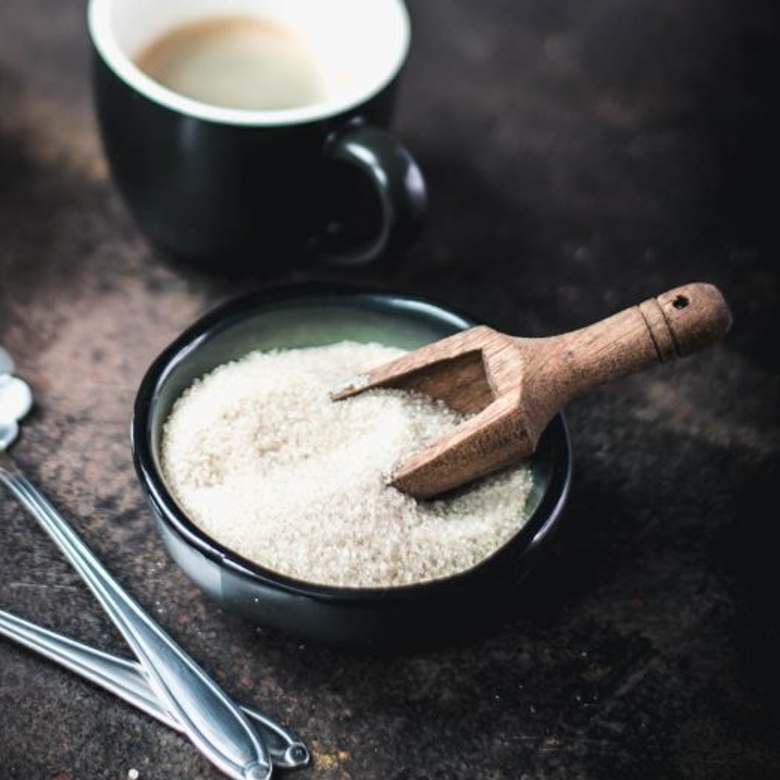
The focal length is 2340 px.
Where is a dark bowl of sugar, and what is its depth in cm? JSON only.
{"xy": [290, 590], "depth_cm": 42.7}
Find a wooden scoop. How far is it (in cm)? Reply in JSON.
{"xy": [534, 380], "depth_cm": 44.8}
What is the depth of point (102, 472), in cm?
47.9
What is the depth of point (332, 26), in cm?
52.9
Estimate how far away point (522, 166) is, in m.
0.553
